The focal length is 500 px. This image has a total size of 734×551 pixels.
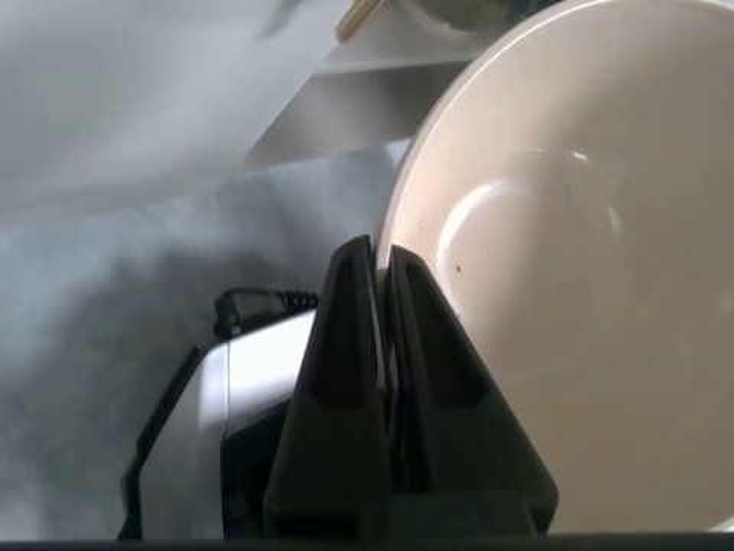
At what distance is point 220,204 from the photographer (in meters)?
0.761

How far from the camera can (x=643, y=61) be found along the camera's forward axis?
0.143m

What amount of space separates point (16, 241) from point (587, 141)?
0.699 m

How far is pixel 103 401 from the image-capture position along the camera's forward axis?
26.70 inches

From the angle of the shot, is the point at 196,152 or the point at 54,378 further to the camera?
the point at 54,378

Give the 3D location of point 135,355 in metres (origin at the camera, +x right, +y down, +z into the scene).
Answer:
(-0.334, 0.115, 0.699)

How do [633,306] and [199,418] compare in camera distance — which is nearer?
[633,306]

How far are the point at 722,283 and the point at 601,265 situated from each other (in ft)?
0.119

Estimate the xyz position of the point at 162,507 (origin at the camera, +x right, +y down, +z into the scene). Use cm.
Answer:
(-21.0, 23.8, 49.6)

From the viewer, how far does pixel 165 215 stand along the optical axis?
721 millimetres

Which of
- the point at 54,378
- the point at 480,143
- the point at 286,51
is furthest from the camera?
the point at 54,378

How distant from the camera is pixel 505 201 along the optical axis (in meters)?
0.174

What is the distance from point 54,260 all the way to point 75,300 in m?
0.060

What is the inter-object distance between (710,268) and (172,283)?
2.248ft

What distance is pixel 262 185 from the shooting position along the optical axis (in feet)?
2.600

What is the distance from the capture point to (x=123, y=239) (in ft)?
2.265

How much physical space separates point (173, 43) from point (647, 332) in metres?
0.258

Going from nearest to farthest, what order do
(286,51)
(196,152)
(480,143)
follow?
(480,143) → (286,51) → (196,152)

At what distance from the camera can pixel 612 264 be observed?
179 mm

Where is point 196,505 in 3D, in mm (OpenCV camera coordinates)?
(-178, 240, 507)

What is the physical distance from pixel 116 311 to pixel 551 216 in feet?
2.170

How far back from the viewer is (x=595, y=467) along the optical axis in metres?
0.160

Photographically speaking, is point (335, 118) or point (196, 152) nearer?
point (196, 152)
